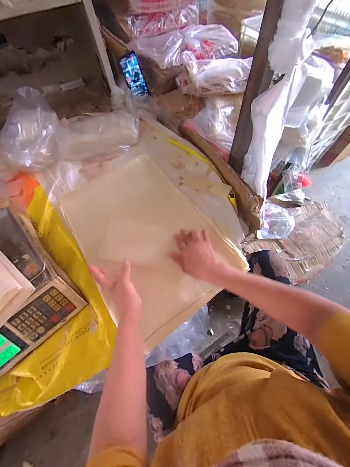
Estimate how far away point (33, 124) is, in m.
0.615
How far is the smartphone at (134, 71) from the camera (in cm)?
74.5
